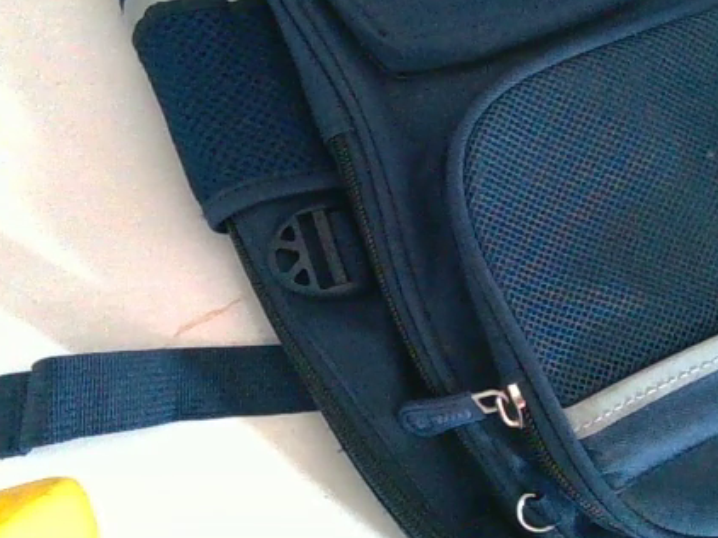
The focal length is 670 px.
(1) If the goal is to get the bag seen at (x=689, y=196) nearer the photo's vertical midline, should I tap its left or right side?
Solution: right
(2) Suppose the bag seen at (x=689, y=196) gets flicked horizontally so it crosses the whole picture before leaving. Does it go left or right?
Solution: left
